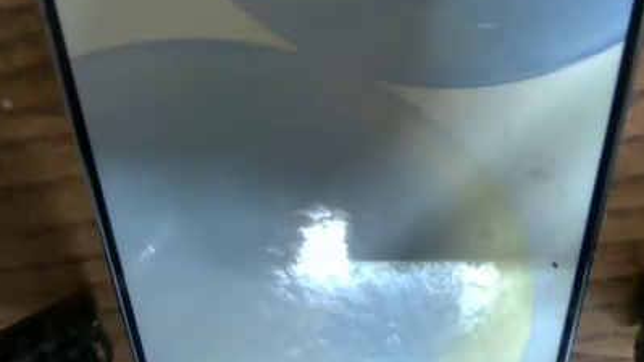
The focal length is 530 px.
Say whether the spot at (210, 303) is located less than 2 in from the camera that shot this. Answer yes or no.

no

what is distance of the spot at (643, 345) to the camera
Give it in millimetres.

82 mm

